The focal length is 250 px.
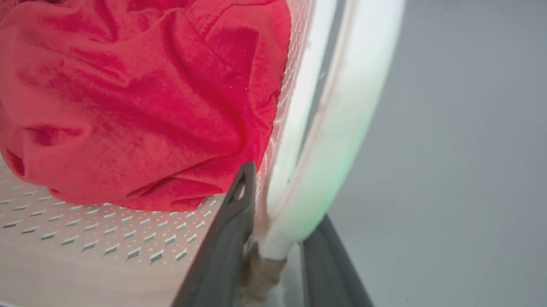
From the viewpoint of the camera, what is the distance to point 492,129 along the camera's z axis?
37.9 cm

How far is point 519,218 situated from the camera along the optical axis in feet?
1.17

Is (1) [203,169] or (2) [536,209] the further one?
(2) [536,209]

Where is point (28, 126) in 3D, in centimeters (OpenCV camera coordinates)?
(-16.9, -1.8, 16.1)

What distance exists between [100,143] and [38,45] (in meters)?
0.09

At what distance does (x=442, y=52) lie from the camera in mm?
386

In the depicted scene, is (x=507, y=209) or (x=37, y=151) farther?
(x=507, y=209)

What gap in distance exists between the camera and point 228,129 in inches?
7.28

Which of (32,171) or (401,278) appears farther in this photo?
(401,278)

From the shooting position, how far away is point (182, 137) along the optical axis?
0.589 feet

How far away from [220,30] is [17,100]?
0.15 metres

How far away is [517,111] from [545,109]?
4.9 cm

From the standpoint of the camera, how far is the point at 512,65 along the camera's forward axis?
0.38m

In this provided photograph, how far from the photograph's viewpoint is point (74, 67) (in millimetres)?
166

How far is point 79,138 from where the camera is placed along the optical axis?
0.531ft

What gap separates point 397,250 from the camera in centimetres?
36.4

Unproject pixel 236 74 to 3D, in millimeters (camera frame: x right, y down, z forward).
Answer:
(-28, -60, 189)

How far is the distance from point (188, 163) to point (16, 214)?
125 mm

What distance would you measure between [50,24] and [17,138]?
0.294 ft

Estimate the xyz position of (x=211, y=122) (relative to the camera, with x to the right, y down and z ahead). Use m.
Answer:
(-0.046, -0.023, 0.182)

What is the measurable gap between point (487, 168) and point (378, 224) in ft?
0.61
